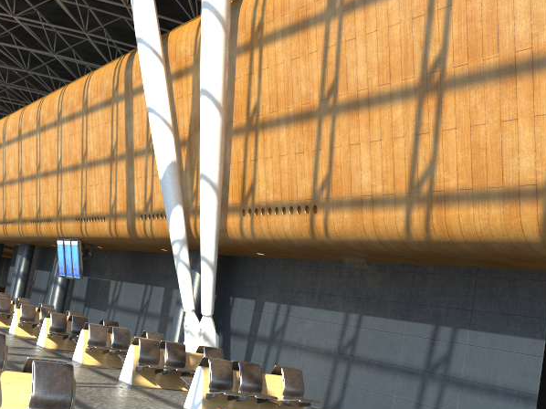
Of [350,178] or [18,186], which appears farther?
[18,186]

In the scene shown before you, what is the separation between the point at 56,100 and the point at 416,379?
18.5m

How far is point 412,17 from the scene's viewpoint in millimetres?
11964

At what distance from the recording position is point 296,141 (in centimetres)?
1487

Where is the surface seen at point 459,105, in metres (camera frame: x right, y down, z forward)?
(2.60, -1.38, 11.13)

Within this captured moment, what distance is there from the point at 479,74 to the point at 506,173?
4.70 feet

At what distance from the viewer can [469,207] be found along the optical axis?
1099cm

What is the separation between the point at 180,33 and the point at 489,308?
10388 millimetres

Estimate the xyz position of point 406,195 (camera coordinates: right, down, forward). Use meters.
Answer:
(2.04, -0.13, 12.17)

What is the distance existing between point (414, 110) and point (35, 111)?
21.4 m

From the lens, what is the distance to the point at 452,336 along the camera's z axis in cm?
1337

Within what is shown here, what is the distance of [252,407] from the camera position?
1288cm

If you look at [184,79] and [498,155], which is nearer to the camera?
[498,155]

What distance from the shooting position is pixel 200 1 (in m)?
45.2

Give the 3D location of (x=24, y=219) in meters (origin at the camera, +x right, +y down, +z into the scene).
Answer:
(-9.68, 0.62, 32.39)

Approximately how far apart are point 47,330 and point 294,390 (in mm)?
9259

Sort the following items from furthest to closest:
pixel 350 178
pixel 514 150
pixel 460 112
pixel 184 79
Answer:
pixel 184 79, pixel 350 178, pixel 460 112, pixel 514 150

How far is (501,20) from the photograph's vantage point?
10413 mm

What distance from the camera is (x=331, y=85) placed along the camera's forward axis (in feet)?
45.4

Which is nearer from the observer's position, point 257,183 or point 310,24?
point 310,24

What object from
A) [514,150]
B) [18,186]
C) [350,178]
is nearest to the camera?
[514,150]

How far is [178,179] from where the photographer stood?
742 inches

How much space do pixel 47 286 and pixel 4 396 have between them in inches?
1092
